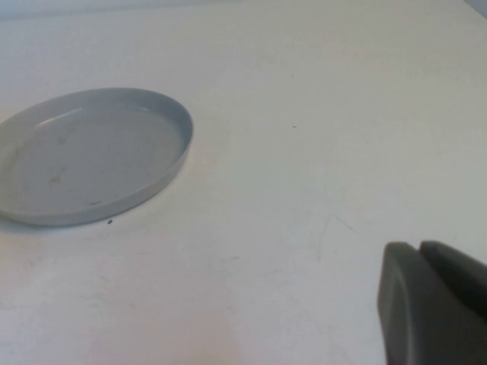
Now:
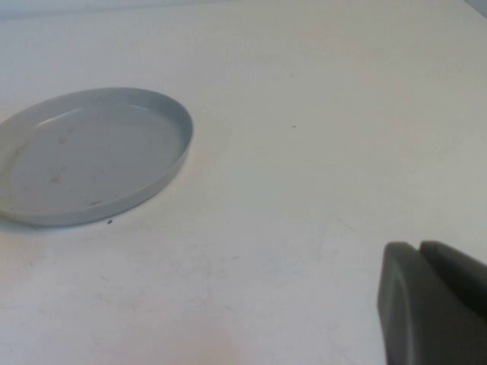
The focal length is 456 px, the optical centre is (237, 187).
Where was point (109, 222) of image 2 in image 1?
[110, 222]
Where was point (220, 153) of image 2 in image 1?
[219, 153]
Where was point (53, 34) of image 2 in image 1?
[53, 35]
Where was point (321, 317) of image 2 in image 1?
[320, 317]
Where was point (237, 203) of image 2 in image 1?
[236, 203]
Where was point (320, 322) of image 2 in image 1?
[320, 321]
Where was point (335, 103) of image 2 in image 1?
[335, 104]
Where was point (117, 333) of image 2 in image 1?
[117, 333]
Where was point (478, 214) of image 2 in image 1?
[476, 214]
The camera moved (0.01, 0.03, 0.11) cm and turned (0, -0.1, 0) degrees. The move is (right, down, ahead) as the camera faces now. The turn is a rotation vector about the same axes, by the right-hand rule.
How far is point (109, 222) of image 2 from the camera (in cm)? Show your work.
In image 1: (110, 222)
Lens distortion: small
Corrected for the turn = (110, 222) rotated by (0, 0.1, 0) degrees = (111, 222)
Disparity in x = 111 - 109 = 2 px, too small to triangulate
Estimated depth ≈ 34.4 cm
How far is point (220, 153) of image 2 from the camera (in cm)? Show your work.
In image 1: (219, 153)
Lens distortion: small
Corrected for the turn = (219, 153) rotated by (0, 0.1, 0) degrees = (220, 153)
Disparity in x = 220 - 220 = 0 px, too small to triangulate
Estimated depth ≈ 40.8 cm
